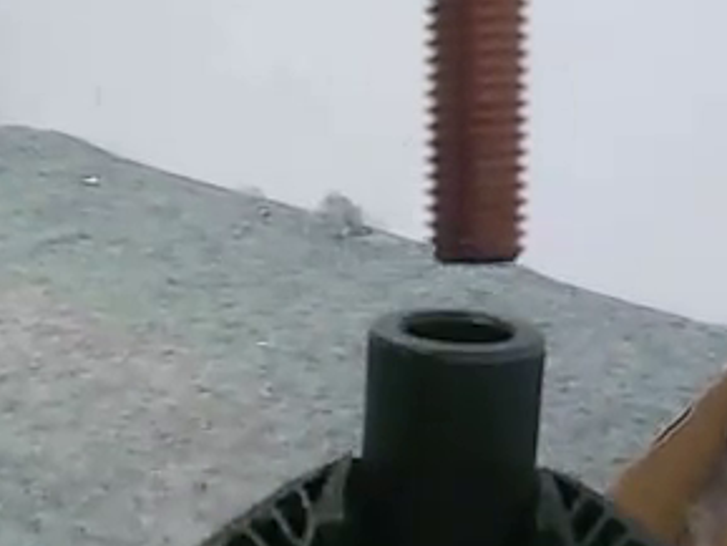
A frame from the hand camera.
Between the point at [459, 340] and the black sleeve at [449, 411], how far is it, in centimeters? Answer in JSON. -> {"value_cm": 1.3}
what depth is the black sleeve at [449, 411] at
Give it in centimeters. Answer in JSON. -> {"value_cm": 11.4}
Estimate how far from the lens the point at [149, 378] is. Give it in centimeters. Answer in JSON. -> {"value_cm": 40.0}
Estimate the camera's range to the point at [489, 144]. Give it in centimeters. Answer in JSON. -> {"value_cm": 10.6}
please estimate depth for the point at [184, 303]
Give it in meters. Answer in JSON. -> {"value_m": 0.461}
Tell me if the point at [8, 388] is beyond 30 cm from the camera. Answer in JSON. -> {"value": true}
